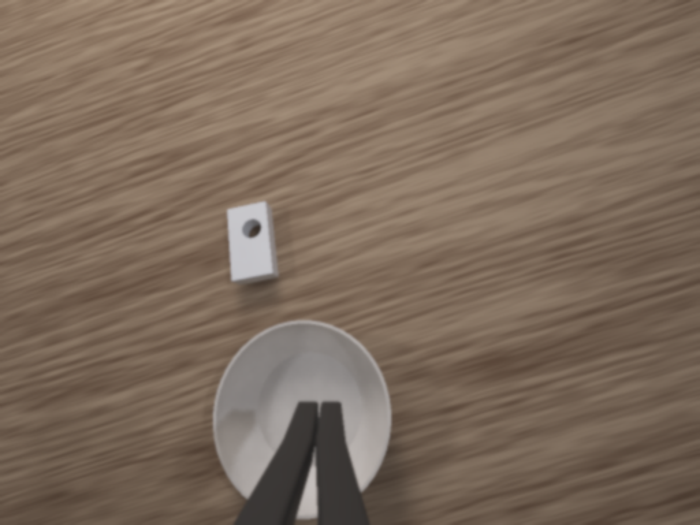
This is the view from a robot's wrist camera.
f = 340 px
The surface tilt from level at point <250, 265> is 0 degrees.
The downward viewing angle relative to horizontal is 72 degrees.
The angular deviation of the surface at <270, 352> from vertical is 43 degrees.
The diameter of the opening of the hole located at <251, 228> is 18 millimetres.
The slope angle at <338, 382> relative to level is 0 degrees.
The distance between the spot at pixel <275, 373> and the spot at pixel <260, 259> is 96 millimetres.
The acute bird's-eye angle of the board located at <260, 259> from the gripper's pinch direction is 80 degrees.
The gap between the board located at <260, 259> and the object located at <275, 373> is 50 millimetres.
